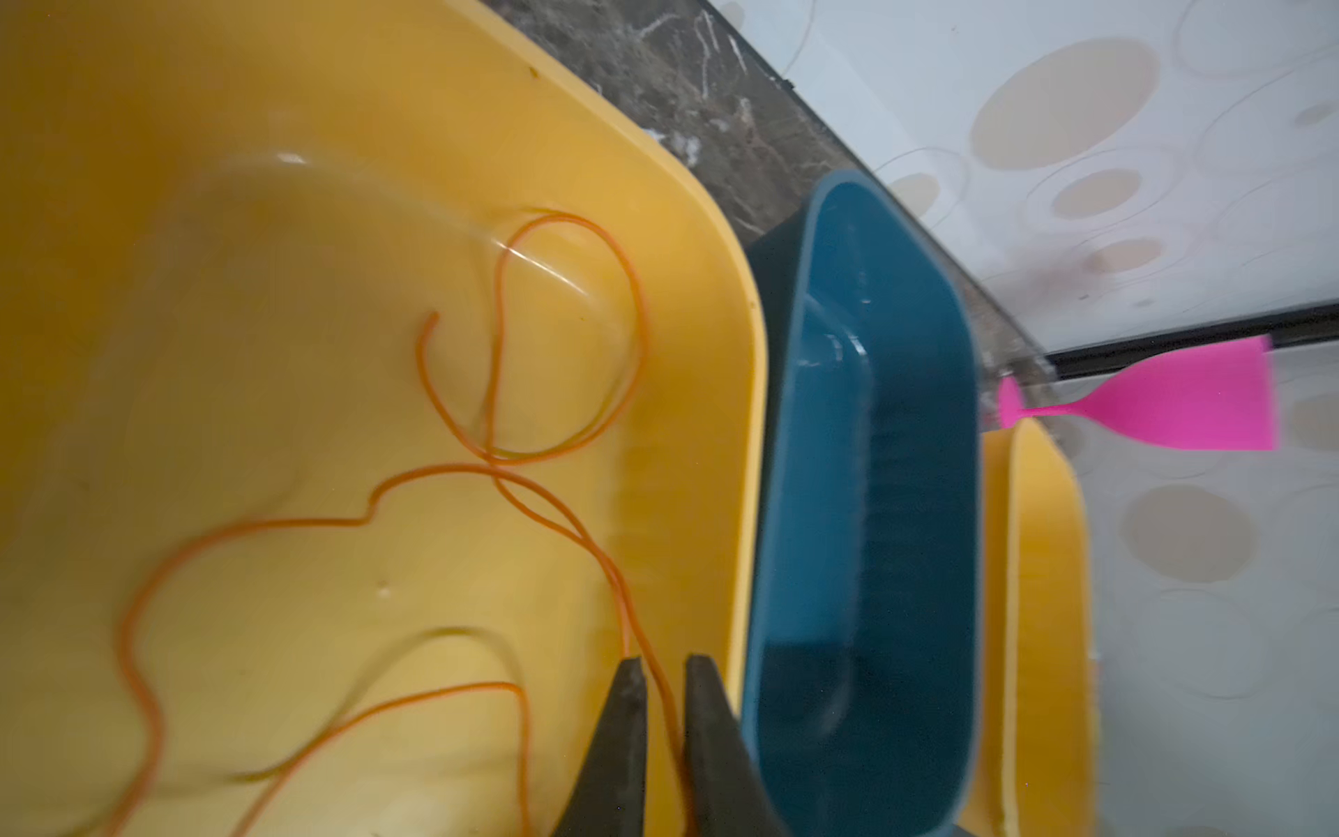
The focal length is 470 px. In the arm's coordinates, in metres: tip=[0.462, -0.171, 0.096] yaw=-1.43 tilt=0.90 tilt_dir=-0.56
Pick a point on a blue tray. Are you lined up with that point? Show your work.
Blue tray: pixel (858, 719)
Going straight down, the gripper lands at: (510, 620)
Offset right in the picture: about 0.177 m
Offset up in the picture: about -0.067 m
Picture right, in the arm's axes = (cos(yaw), sin(yaw)) = (cos(-1.43), sin(-1.43)) = (0.140, -0.990)
Picture up, in the arm's axes = (-sin(yaw), cos(yaw)) = (0.990, 0.140)
Move = offset right * picture right + offset up * picture up = 0.177 * (0.140, -0.990) + (-0.067) * (0.990, 0.140) = (-0.042, -0.185) m
Goal = tip + move = (0.462, -0.171) + (-0.042, -0.185) = (0.420, -0.356) m
Distance to move = sqrt((-0.042)^2 + (-0.185)^2) = 0.190 m
Lined up (within 0.02 m)? 0.190 >= 0.02, so no
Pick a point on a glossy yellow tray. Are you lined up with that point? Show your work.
Glossy yellow tray: pixel (272, 169)
Going straight down, the gripper lands at: (510, 620)
Offset right in the picture: about -0.072 m
Offset up in the picture: about 0.116 m
Picture right, in the arm's axes = (cos(yaw), sin(yaw)) = (cos(-1.43), sin(-1.43)) = (0.140, -0.990)
Picture up, in the arm's axes = (-sin(yaw), cos(yaw)) = (0.990, 0.140)
Move = offset right * picture right + offset up * picture up = -0.072 * (0.140, -0.990) + 0.116 * (0.990, 0.140) = (0.105, 0.088) m
Goal = tip + move = (0.462, -0.171) + (0.105, 0.088) = (0.567, -0.083) m
Distance to move = sqrt(0.105^2 + 0.088^2) = 0.137 m
Lined up (within 0.02 m)? 0.137 >= 0.02, so no
